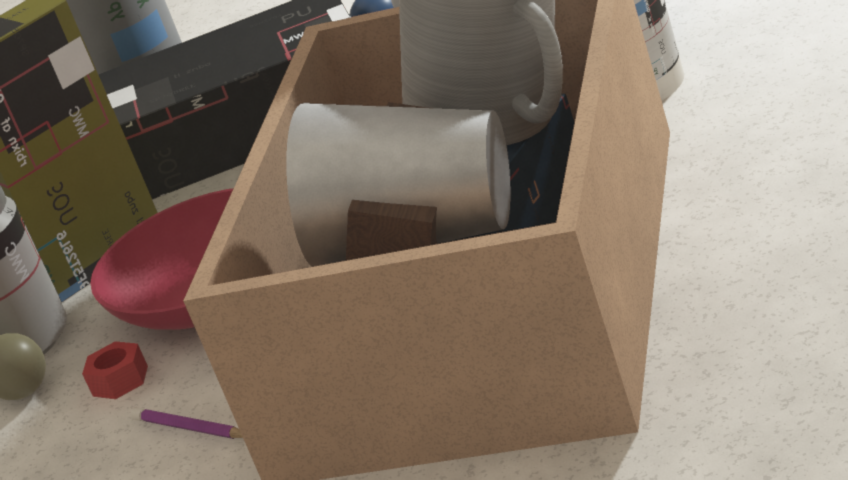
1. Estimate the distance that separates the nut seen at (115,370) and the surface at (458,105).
~26 centimetres.
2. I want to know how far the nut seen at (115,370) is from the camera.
~117 centimetres.
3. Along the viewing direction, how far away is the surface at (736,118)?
~124 centimetres.
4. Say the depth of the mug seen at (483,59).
~109 centimetres.
